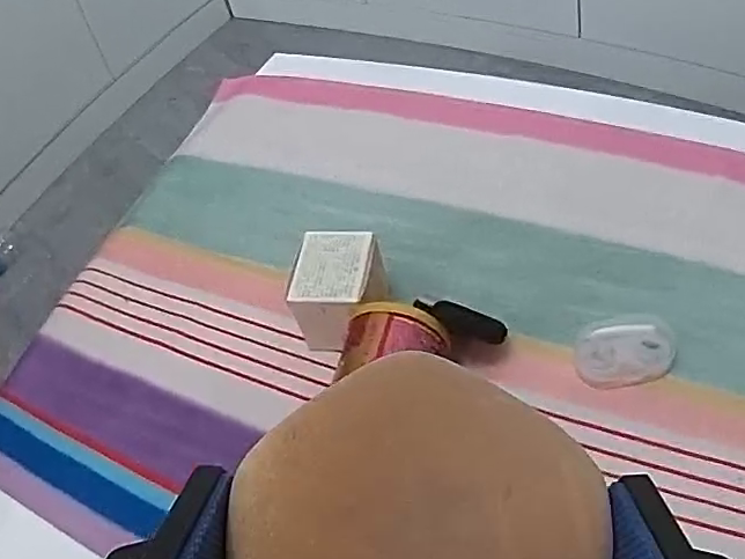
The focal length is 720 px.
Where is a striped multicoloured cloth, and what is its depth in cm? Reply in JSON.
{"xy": [557, 225], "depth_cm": 45.9}
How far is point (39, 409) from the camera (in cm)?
43.3
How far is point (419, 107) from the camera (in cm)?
55.8
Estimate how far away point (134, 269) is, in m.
0.497
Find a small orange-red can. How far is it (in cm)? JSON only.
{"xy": [383, 329], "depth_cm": 36.3}
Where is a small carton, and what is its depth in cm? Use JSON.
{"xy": [338, 272], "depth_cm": 39.6}
